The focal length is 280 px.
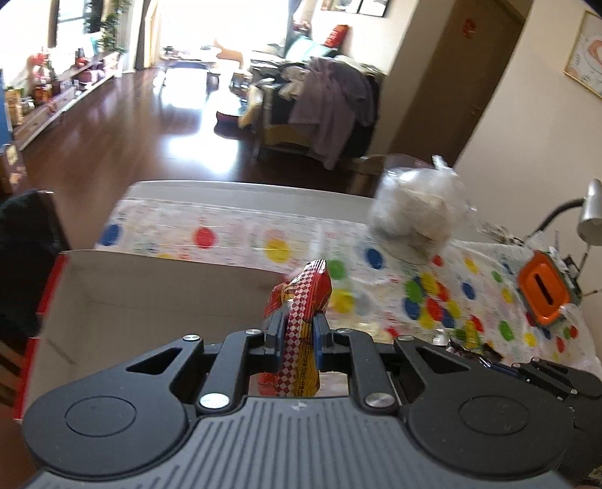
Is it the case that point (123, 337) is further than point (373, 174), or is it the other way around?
point (373, 174)

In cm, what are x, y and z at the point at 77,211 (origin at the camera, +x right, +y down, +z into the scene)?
(-132.6, -23.9, 130.4)

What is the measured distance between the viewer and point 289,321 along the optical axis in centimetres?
13.5

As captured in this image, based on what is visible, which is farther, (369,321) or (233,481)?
(369,321)

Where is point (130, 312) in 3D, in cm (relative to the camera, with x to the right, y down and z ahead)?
(-22.8, 8.2, 33.0)

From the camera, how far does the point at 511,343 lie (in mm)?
474

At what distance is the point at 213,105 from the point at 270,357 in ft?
10.359

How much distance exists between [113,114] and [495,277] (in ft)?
10.454

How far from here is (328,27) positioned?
2.689 m

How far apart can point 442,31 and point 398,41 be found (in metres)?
0.385

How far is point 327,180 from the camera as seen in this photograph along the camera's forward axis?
6.526ft

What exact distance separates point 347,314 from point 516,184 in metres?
0.990

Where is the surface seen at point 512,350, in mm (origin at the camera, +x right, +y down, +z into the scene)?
(471, 217, 460)

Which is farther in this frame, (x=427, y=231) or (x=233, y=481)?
(x=427, y=231)

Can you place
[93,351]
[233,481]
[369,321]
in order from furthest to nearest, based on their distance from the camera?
[369,321], [93,351], [233,481]

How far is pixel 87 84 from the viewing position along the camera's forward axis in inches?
81.65

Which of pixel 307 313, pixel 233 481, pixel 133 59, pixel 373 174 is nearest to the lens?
pixel 233 481

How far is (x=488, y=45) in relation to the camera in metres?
1.488

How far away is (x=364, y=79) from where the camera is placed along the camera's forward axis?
1.619 meters

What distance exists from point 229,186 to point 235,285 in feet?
1.021

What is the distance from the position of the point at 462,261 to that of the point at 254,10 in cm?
433.8

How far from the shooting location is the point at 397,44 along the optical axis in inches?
60.96

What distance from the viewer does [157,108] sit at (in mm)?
2390
